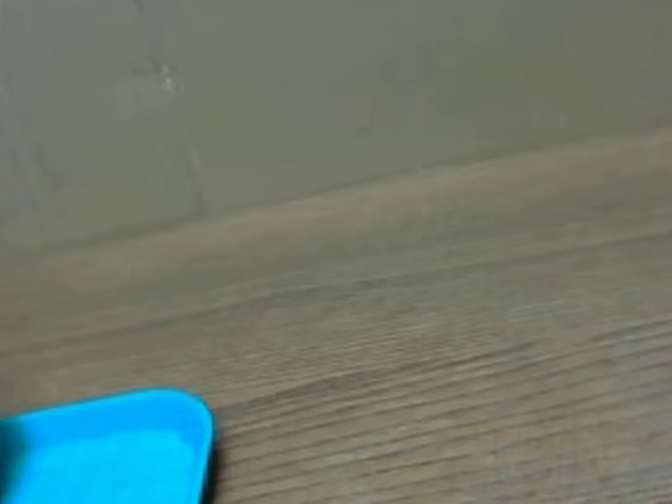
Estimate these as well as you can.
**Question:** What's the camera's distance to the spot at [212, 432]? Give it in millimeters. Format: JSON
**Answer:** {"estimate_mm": 365}

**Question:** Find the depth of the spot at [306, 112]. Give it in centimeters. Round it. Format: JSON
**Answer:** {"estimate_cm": 60}

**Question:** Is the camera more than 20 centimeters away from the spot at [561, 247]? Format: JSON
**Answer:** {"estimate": true}

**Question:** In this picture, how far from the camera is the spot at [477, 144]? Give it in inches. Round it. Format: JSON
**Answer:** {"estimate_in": 24}

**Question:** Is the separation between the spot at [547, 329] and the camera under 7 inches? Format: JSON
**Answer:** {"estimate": false}

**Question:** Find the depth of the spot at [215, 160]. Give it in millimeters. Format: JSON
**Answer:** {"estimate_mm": 621}

